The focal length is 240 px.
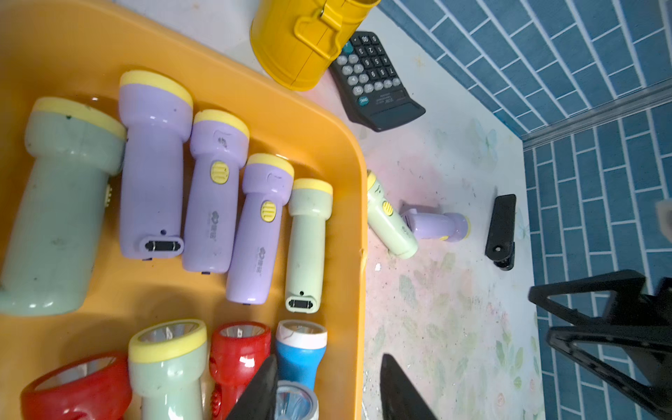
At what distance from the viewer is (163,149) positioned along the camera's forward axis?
0.554 ft

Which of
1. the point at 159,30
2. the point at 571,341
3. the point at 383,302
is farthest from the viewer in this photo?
the point at 383,302

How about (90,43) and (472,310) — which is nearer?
(90,43)

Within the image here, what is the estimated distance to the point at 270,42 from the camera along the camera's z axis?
23.6cm

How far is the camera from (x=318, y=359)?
0.673 ft

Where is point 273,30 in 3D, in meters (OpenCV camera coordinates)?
(-0.053, -0.174, 0.225)

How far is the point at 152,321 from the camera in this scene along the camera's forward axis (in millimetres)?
182

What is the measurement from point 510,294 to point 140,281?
64.5 cm

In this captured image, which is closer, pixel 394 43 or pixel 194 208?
pixel 194 208

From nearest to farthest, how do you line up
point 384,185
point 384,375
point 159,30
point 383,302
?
point 384,375 → point 159,30 → point 383,302 → point 384,185

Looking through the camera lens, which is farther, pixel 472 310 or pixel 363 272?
pixel 472 310

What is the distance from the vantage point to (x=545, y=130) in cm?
65.2

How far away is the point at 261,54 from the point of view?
0.829 feet

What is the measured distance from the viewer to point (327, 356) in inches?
8.60

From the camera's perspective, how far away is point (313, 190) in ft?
0.746

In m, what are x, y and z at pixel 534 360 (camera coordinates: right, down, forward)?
(0.473, 0.291, 0.537)

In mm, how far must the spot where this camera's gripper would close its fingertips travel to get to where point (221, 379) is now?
122

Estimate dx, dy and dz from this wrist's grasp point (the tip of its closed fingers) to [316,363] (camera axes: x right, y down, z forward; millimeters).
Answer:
(-11, 64, 111)

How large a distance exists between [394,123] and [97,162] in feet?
0.974

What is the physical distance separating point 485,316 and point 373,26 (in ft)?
1.698

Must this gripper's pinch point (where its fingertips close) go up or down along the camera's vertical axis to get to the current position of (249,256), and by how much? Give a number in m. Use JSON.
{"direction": "up", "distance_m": 0.026}

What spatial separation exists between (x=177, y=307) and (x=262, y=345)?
0.252 ft

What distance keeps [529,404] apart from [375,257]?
1.703 feet

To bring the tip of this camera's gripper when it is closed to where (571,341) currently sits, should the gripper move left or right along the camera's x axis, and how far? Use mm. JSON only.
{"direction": "right", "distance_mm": 185}

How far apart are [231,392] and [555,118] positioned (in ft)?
2.903

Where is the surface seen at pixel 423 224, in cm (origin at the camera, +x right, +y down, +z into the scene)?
(13.4, 0.0, 33.0)

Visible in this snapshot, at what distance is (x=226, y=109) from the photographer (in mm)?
208
